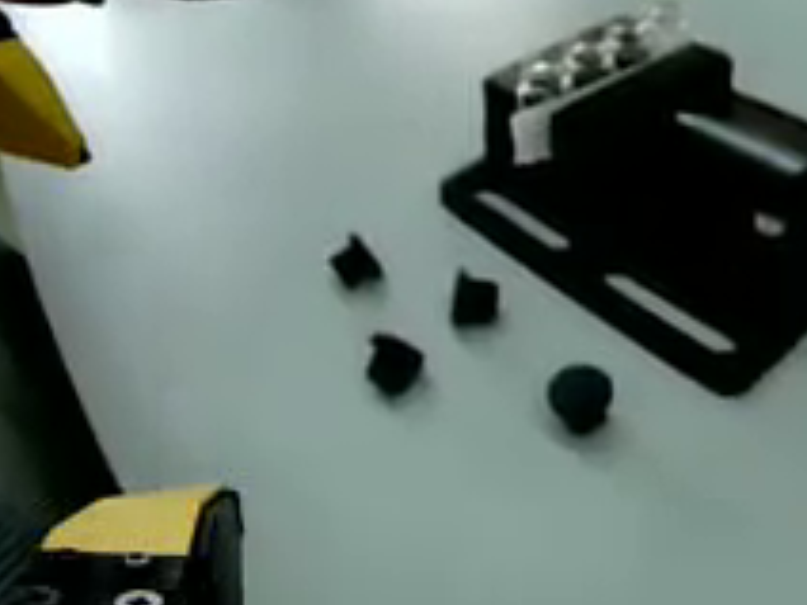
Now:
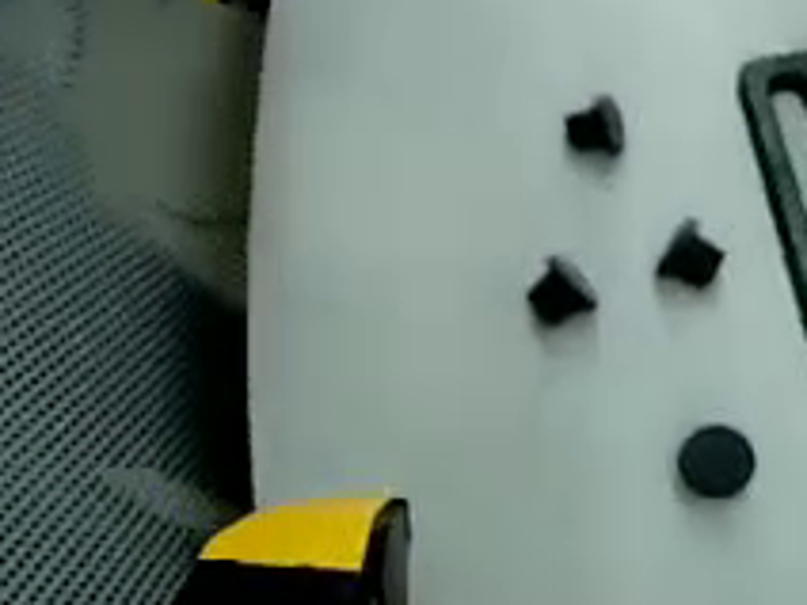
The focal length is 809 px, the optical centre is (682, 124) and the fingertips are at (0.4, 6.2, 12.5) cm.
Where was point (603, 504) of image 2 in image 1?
[511, 477]
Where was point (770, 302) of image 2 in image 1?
[546, 303]
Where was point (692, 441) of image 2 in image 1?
[555, 387]
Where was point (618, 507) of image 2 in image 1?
[525, 472]
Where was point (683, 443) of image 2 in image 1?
[547, 396]
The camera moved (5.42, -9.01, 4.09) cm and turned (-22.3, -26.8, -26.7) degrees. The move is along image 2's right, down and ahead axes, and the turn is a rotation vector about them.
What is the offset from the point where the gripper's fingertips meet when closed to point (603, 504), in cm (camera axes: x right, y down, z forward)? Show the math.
Match in image 1: (511, 477)
Lens distortion: noticeable, but triangulation still works here
Corrected for the turn = (511, 477) rotated by (22.3, 26.8, 26.7) degrees = (827, 127)
Parallax in y = 127 - 504 = -377 px
Pixels from centre = 127 - 124 = 3 px
Depth = (focal length * move down - pixels from centre * move ahead) / parallax = (809 * (-9.01) - 3 * 4.09) / (-377) = (-7289.09 - 12.27) / (-377) = -7301.36 / (-377) = 19.4 cm
Right of the camera ~ -2.1 cm
Down from the camera ~ 9.9 cm
Offset = (right, down, depth) - fingertips = (-2.1, 9.9, 19.4) - (0.4, 6.2, 12.5) = (-2.5, 3.7, 6.9) cm
Between the fingers? no
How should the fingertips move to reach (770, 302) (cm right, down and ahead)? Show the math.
Match in image 1: (546, 303)
Lens distortion: small
Corrected for the turn = (546, 303) rotated by (22.3, 26.8, 26.7) degrees = (931, -1)
Parallax in y = -1 - 302 = -303 px
Pixels from centre = -1 - 124 = -125 px
Depth = (focal length * move down - pixels from centre * move ahead) / parallax = (809 * (-9.01) - (-125) * 4.09) / (-303) = (-7289.09 - (-511.25)) / (-303) = -6777.84 / (-303) = 22.4 cm
Right of the camera = (x - centre x) * depth / focal length = (770 - 682) * 22.4 / 809 = 2.4 cm
Down from the camera = (y - centre y) * depth / focal length = (302 - 124) * 22.4 / 809 = 4.9 cm
Offset = (right, down, depth) - fingertips = (2.4, 4.9, 22.4) - (0.4, 6.2, 12.5) = (2.0, -1.3, 9.9) cm
Between the fingers? no
